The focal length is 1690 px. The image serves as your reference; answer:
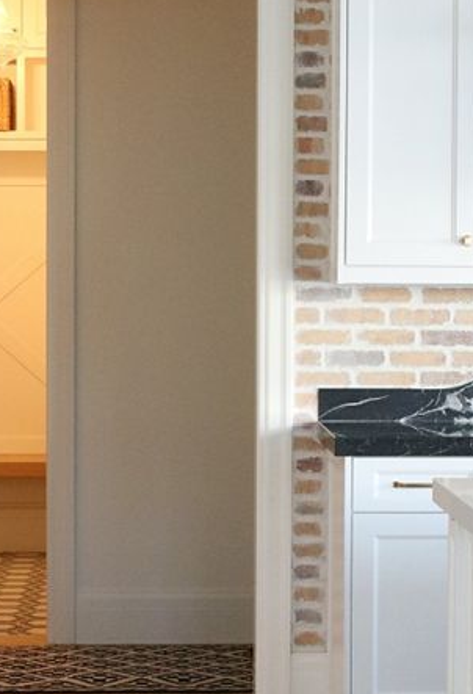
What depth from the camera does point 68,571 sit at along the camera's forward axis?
20.5ft

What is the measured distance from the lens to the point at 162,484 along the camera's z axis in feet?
20.7

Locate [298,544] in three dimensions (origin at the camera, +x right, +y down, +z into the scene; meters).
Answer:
(0.19, 0.60, 5.15)

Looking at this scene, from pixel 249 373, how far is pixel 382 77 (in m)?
1.79

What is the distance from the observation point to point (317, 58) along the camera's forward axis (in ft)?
16.7

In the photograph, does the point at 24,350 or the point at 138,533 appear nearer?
the point at 138,533

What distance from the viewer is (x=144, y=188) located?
628 centimetres

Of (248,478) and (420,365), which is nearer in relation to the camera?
(420,365)

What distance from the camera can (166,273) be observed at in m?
6.30

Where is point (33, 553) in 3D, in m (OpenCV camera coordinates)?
(-1.01, 1.03, 8.36)

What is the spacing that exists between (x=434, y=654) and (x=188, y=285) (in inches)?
80.5

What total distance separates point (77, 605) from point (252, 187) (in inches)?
66.4

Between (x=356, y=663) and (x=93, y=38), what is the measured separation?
268 centimetres

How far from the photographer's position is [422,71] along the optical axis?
481 centimetres

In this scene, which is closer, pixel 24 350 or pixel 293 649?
pixel 293 649

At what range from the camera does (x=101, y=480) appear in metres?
6.30

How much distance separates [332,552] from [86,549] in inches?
61.3

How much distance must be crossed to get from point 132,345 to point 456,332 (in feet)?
5.25

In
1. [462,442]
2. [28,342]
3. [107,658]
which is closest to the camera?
[462,442]

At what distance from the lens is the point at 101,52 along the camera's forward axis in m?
6.25

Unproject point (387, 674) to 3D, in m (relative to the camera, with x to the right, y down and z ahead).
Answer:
(0.42, 0.92, 4.73)

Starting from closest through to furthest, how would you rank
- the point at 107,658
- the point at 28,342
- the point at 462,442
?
the point at 462,442 < the point at 107,658 < the point at 28,342

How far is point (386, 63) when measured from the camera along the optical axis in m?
4.80
